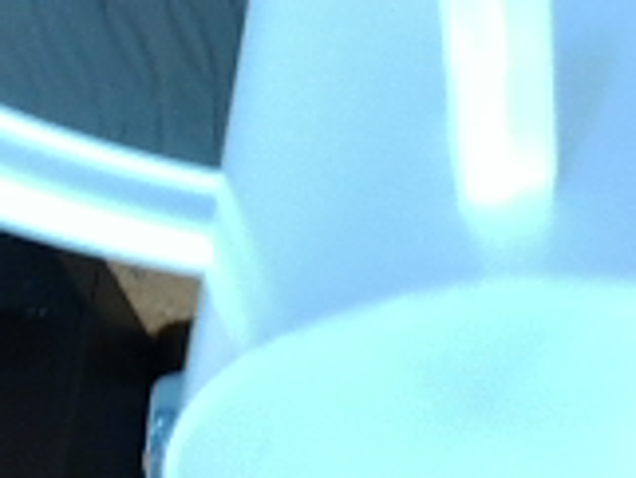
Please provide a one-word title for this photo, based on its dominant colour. Blue
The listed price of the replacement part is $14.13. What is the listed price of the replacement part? $14.13
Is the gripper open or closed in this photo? It cannot be determined from this view whether the gripper is open or closed.
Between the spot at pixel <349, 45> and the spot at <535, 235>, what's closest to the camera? the spot at <535, 235>
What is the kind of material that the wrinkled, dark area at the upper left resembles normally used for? It resembles fabric, which is normally used for clothing or coverings.
